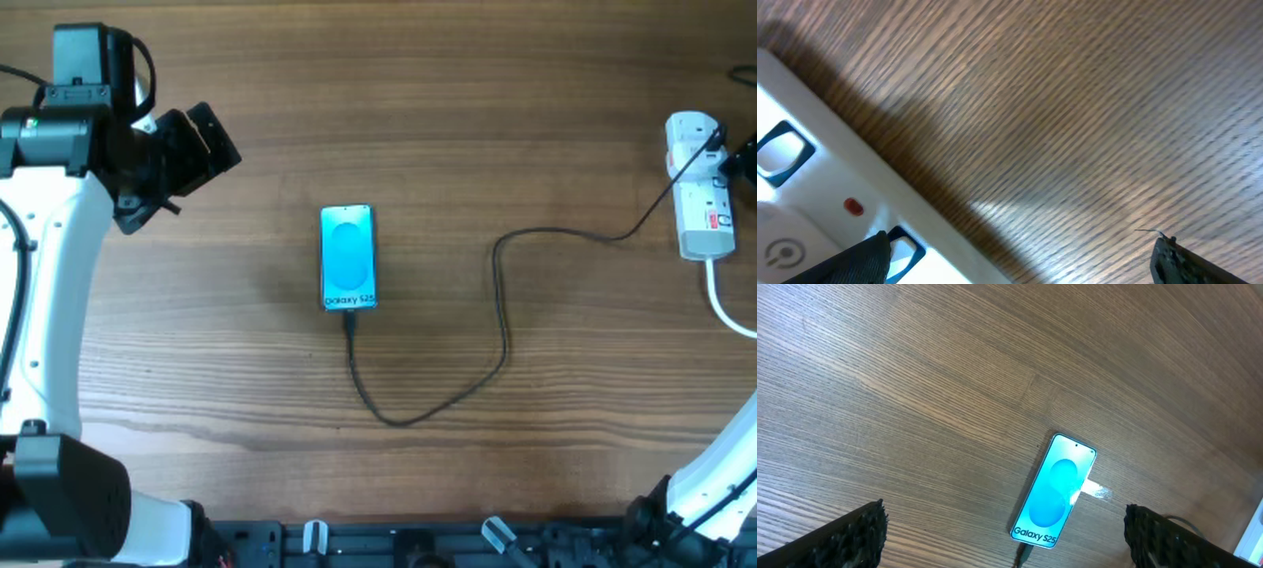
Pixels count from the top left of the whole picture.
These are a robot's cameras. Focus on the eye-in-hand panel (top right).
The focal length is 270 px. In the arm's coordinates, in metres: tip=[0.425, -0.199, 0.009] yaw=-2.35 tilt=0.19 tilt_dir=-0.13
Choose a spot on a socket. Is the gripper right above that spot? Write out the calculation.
Socket: at (805, 226)
Where the gripper would land: (1026, 220)
Offset right in the image ≈ -0.071 m
Offset up in the image ≈ 0.010 m (measured in the arm's xy plane; from this camera angle, the point appears below the landing spot)
Image right, in the arm's axes = (cos(yaw), sin(yaw)) = (cos(-2.35), sin(-2.35)) = (-0.703, -0.711)
Image up, in the arm's axes = (-sin(yaw), cos(yaw)) = (0.711, -0.703)
Move = offset right × image right + offset up × image up = -0.071 × (-0.703, -0.711) + 0.010 × (0.711, -0.703) = (0.057, 0.043) m
Goal = tip + move = (0.425, -0.199) + (0.057, 0.043) = (0.482, -0.156) m
Length of the move = √(0.057² + 0.043²) = 0.071 m
Lined up (within 0.02 m)? 0.071 ≥ 0.02, so no
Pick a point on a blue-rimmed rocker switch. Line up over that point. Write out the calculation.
Blue-rimmed rocker switch: at (779, 151)
Where the gripper would land: (1026, 220)
Offset right in the image ≈ -0.086 m
Offset up in the image ≈ 0.033 m
Image right, in the arm's axes = (cos(yaw), sin(yaw)) = (cos(-2.35), sin(-2.35)) = (-0.703, -0.711)
Image up, in the arm's axes = (-sin(yaw), cos(yaw)) = (0.711, -0.703)
Move = offset right × image right + offset up × image up = -0.086 × (-0.703, -0.711) + 0.033 × (0.711, -0.703) = (0.084, 0.038) m
Goal = tip + move = (0.425, -0.199) + (0.084, 0.038) = (0.509, -0.161) m
Length of the move = √(0.084² + 0.038²) = 0.092 m
Lined up before moving (within 0.02 m)? 0.092 ≥ 0.02, so no
